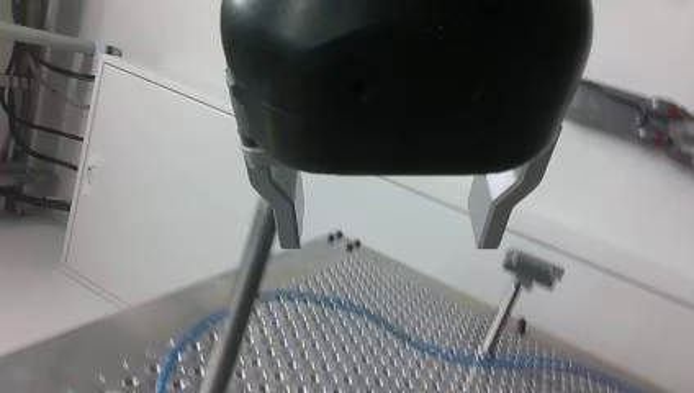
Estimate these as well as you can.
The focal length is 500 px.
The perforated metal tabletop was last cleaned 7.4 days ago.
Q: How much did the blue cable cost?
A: The photo doesn't show what the blue cable cost, so I can't tell.
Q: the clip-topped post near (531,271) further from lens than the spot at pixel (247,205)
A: no
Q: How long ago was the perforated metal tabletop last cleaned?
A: 7.4 days ago
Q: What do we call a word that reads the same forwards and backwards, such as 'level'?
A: Such a word is called a palindrome.
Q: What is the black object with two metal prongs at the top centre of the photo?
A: A robot gripper
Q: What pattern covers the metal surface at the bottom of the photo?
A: It is covered with a regular grid of small holes.
